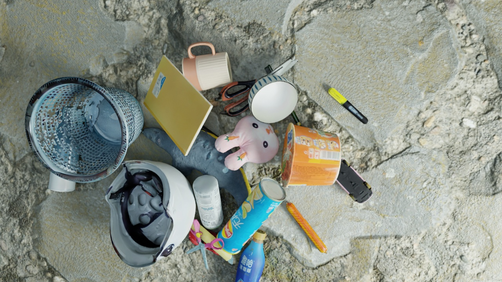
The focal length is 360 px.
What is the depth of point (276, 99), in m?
0.813
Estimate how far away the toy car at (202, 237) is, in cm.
92.9
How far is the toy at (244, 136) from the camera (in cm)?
85.5
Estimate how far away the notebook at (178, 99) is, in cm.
84.4
